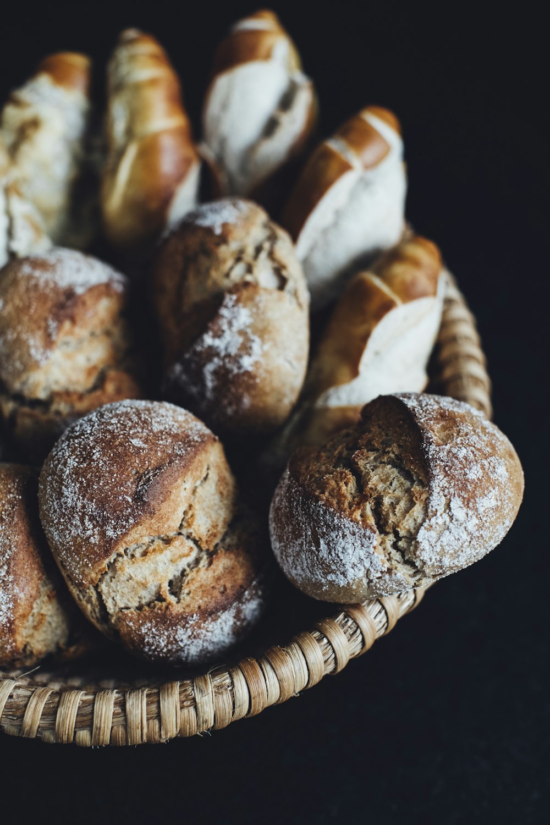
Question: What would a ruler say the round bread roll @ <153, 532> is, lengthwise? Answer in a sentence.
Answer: A ruler laid along the round bread roll @ <153, 532> would read about 9.9 cm.

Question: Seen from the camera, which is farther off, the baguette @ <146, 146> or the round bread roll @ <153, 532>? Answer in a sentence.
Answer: Of the baguette @ <146, 146> and the round bread roll @ <153, 532>, the more remote from the camera is the baguette.

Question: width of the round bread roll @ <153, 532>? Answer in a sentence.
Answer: Edge to edge, the round bread roll @ <153, 532> spans 7.0 cm.

